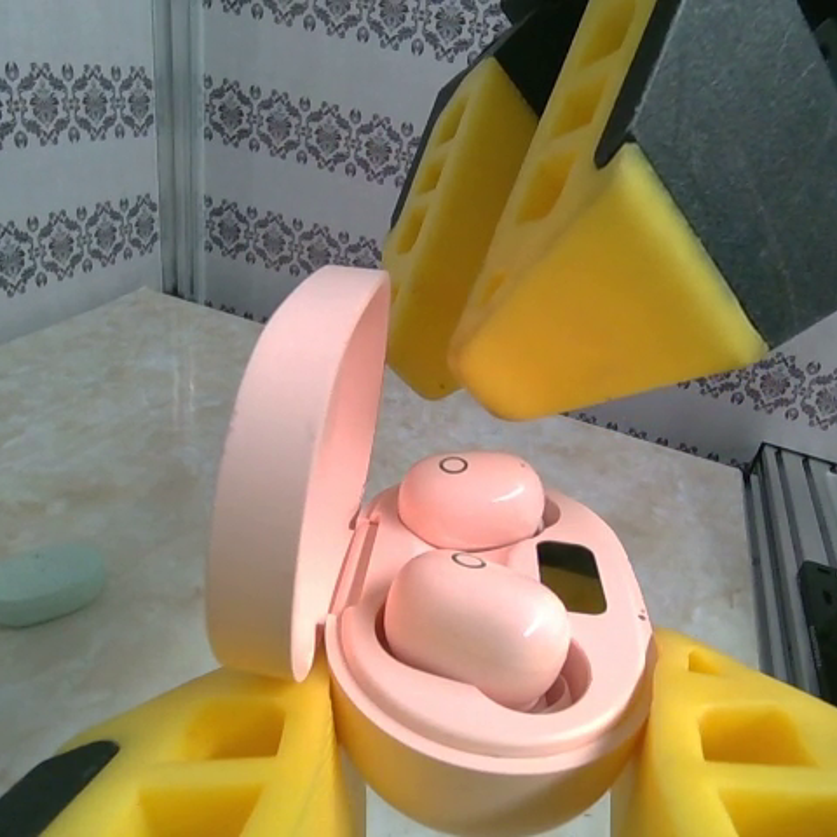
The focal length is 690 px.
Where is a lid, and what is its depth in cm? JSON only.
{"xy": [299, 440], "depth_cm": 6.1}
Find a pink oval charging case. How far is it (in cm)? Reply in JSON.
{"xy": [307, 558], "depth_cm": 7.1}
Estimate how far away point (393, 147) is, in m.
0.738
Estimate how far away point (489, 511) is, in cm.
9.6
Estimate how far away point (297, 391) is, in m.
0.061
